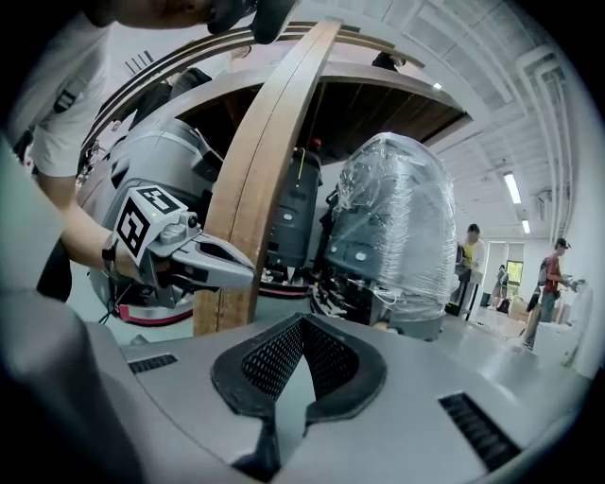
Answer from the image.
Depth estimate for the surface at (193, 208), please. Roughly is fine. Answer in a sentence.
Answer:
The distance between the lens and the surface at (193, 208) is 17 in.
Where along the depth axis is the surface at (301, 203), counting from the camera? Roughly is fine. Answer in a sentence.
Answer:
The camera is separated from the surface at (301, 203) by 37 in.
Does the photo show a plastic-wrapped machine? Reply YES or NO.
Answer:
YES
